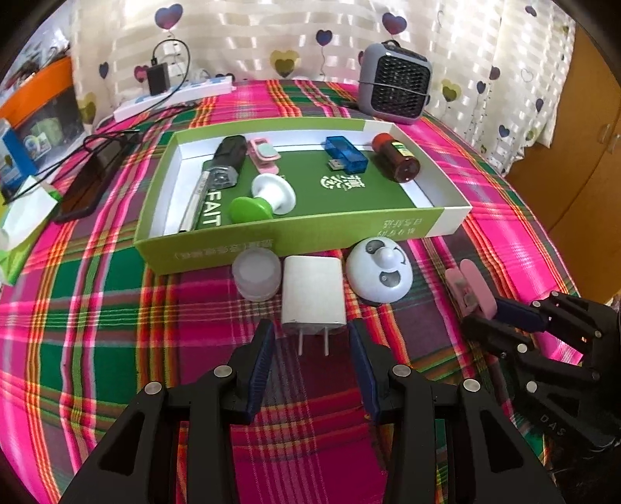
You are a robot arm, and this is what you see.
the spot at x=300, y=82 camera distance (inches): 18
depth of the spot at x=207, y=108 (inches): 12
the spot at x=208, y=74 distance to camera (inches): 15
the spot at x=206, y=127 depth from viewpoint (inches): 8
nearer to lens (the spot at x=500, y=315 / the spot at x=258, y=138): spot at x=500, y=315
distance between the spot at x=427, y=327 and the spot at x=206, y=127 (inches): 10
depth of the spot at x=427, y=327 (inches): 5
